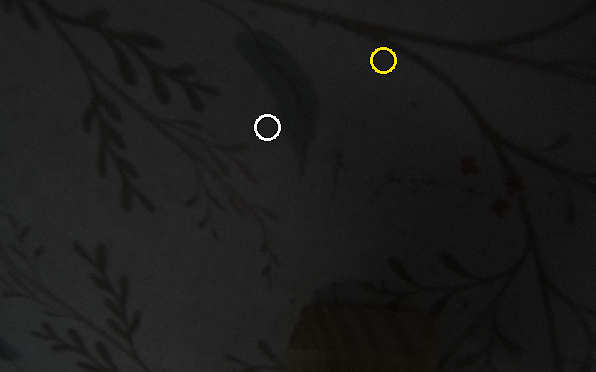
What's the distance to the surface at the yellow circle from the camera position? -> 2.8 in.
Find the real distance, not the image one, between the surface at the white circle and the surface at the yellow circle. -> 1.0 in.
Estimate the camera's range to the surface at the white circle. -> 3.2 in.
